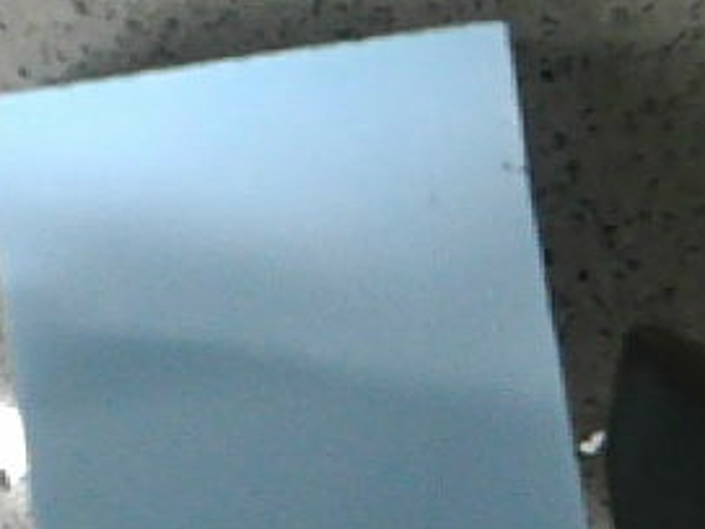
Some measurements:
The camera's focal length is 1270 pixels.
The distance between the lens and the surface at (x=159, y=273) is 14.1 centimeters.
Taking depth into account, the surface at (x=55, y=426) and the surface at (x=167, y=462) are 1.3 centimeters apart.
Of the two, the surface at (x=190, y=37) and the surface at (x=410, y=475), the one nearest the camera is the surface at (x=410, y=475).
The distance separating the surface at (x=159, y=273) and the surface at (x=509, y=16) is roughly 8.6 centimeters.
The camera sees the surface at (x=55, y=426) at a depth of 14.1 centimeters.
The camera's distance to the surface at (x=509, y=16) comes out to 20.1 centimeters.
